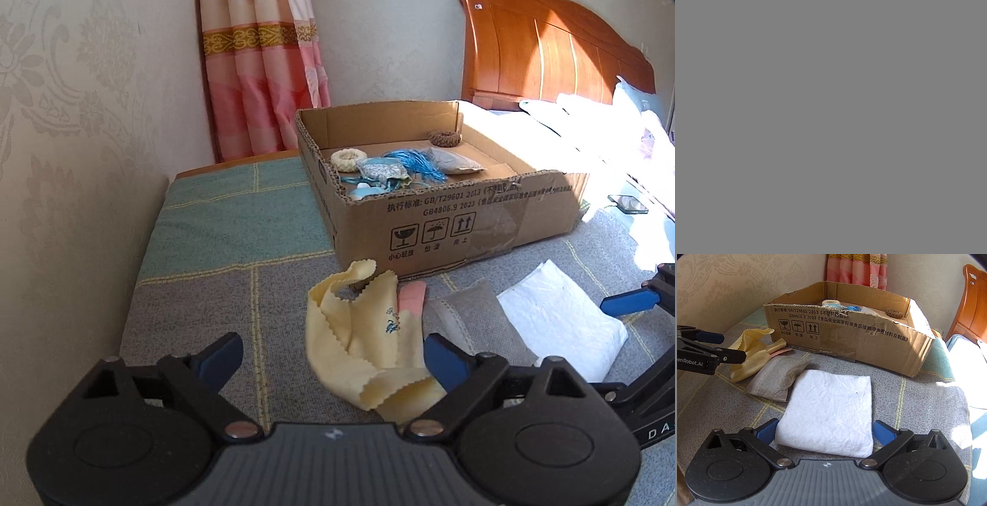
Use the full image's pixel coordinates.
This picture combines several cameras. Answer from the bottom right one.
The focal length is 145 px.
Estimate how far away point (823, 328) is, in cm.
18.4
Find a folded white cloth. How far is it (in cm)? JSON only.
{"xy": [830, 411], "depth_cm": 15.7}
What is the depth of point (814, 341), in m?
0.21
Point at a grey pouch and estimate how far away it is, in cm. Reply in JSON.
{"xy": [776, 378], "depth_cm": 16.7}
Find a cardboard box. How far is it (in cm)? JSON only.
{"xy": [851, 339], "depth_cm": 18.3}
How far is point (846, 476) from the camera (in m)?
0.05
